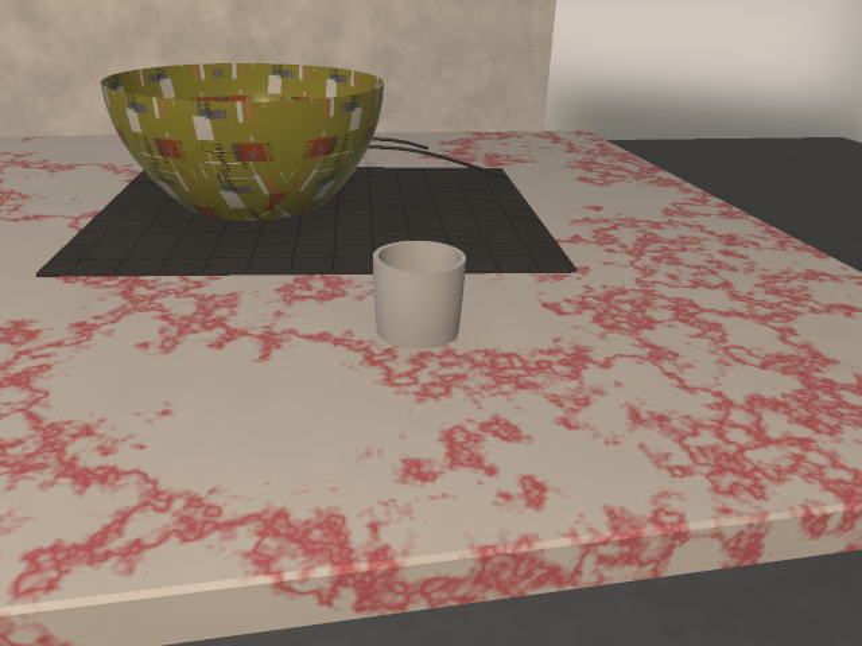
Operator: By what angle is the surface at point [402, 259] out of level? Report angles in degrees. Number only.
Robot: 89
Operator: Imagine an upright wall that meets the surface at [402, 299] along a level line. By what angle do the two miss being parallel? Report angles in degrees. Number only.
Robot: 2
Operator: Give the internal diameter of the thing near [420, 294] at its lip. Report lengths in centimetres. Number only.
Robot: 4.7
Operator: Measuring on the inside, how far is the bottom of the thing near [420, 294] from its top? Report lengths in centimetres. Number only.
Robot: 4.0
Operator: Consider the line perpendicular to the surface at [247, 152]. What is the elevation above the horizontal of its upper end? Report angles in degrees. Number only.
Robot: 19
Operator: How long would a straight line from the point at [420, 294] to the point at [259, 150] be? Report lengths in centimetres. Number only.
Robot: 21.7
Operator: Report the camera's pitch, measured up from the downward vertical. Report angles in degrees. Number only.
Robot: 64
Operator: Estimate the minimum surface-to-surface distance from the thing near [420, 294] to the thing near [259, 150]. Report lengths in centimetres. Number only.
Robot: 16.0
